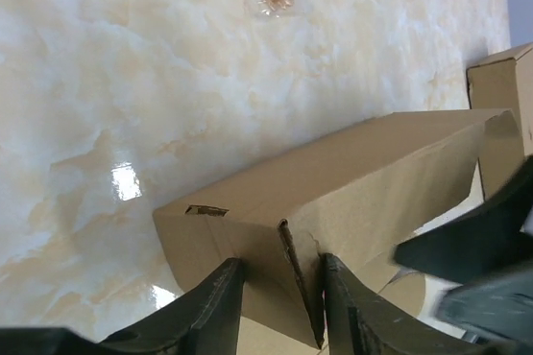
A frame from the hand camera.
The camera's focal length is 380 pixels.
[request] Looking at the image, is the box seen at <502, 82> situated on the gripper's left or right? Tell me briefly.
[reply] Hmm, right.
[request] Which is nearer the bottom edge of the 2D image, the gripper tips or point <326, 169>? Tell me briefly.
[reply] The gripper tips are nearer the bottom of the 2D image than point <326, 169>.
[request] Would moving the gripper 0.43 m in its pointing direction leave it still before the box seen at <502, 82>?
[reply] no
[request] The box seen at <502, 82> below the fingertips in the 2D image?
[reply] No.
